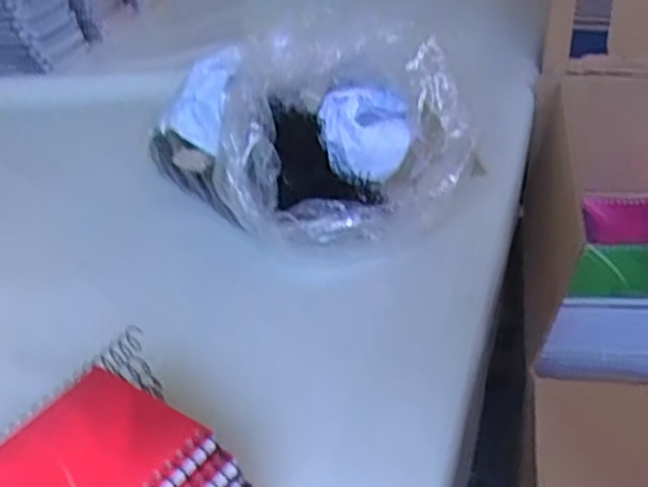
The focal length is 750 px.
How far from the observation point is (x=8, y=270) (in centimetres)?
57.2

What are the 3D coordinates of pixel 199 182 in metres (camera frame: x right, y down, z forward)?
(-0.100, -0.049, 0.601)

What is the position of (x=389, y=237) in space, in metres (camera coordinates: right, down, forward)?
(0.045, -0.004, 0.513)

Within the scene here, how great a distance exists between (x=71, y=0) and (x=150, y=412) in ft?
2.454

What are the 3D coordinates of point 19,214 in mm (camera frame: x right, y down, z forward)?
(-256, -25, 630)

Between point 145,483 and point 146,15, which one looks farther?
point 146,15

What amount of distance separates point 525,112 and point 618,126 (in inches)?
3.72

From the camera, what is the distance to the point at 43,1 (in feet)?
2.909

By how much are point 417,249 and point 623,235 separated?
427 mm

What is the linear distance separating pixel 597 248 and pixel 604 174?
121mm

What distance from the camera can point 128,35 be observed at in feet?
3.411

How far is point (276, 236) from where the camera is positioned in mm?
527

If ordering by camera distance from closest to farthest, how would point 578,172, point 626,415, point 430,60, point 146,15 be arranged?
point 430,60 < point 626,415 < point 578,172 < point 146,15

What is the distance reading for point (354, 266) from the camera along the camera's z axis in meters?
0.518

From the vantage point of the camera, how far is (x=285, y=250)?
1.744 ft

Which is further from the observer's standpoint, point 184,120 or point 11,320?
point 184,120

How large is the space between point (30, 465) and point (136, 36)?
84.7 cm

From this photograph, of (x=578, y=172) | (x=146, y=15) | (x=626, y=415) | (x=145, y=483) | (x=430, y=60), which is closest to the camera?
(x=145, y=483)

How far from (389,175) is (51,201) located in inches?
11.58

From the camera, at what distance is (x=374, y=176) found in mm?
569

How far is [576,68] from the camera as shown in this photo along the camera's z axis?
0.737 meters

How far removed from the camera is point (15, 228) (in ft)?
2.013

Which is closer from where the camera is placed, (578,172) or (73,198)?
(73,198)
